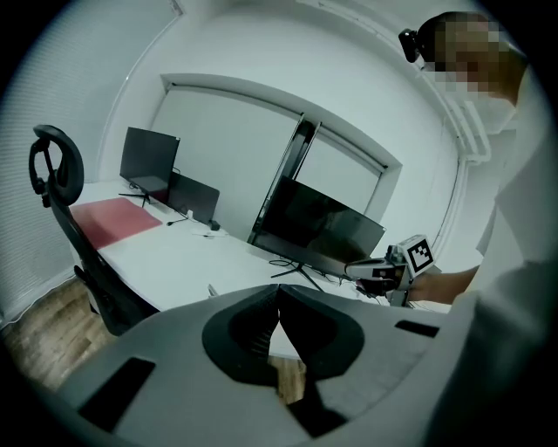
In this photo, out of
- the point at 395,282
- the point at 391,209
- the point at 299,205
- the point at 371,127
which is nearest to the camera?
the point at 395,282

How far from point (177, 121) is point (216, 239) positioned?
1.06m

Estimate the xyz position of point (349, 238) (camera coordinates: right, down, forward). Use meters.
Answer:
(0.357, 0.087, 0.613)

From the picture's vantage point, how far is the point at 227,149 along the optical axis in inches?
34.09

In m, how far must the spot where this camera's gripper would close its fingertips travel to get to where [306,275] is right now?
0.68

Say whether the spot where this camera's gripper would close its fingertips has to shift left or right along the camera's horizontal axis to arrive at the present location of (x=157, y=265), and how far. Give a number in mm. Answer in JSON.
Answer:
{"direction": "left", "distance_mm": 442}

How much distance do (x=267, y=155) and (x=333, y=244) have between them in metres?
0.73

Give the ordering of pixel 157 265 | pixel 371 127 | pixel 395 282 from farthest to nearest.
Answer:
1. pixel 371 127
2. pixel 157 265
3. pixel 395 282

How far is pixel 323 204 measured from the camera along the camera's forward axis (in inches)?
22.47

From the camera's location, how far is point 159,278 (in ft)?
1.09

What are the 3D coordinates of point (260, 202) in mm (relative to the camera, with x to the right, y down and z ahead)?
(-130, -143, 962)

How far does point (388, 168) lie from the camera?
915mm

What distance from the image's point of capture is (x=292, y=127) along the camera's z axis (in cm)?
84.8

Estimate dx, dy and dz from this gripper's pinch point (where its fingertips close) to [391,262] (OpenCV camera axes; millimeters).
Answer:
(242, 37, 123)

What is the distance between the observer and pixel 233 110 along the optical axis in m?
0.80

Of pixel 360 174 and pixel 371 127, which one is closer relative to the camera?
pixel 371 127

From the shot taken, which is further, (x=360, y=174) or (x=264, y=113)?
(x=360, y=174)

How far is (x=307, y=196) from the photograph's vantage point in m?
0.56

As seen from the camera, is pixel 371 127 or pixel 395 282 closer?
pixel 395 282

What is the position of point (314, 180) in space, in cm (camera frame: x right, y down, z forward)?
(28.4, -32.1, 98.7)

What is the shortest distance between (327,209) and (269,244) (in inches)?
12.57

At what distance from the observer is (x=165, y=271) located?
36.8cm

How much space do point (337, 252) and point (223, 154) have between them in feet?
3.25

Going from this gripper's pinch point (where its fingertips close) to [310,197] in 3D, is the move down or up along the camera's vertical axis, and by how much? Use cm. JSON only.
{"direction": "up", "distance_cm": 15.7}

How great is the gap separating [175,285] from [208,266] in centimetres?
16.5

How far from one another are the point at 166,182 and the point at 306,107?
998 millimetres

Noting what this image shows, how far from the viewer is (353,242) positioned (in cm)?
61.8
